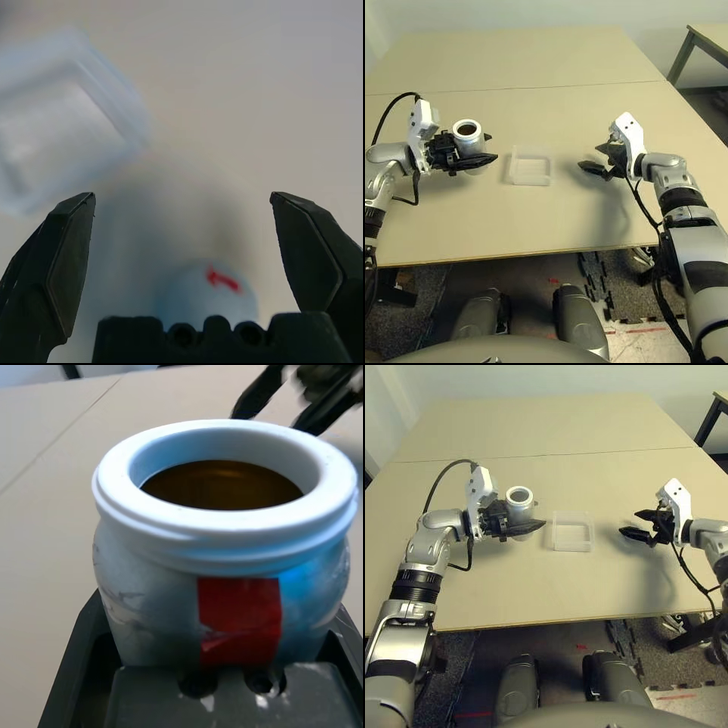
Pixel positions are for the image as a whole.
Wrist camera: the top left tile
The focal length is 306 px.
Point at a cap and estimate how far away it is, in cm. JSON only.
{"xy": [204, 299], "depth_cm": 18.0}
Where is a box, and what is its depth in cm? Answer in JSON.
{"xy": [43, 116], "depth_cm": 26.1}
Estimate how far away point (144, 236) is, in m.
0.202
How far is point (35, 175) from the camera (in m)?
0.228
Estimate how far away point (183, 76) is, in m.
0.283
